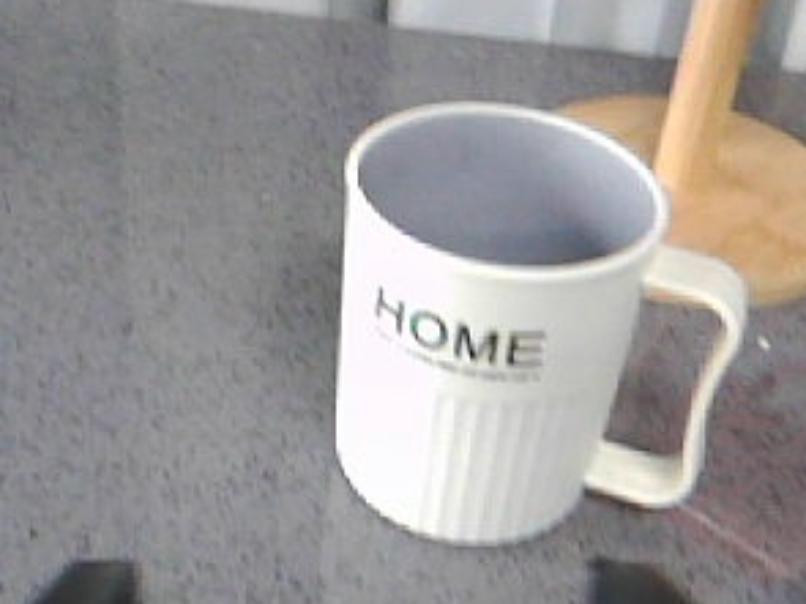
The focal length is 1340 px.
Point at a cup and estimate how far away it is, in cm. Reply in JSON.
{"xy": [504, 236], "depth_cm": 39.7}
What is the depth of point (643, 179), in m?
0.36
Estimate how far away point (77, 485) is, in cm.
38.7
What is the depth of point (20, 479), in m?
0.39
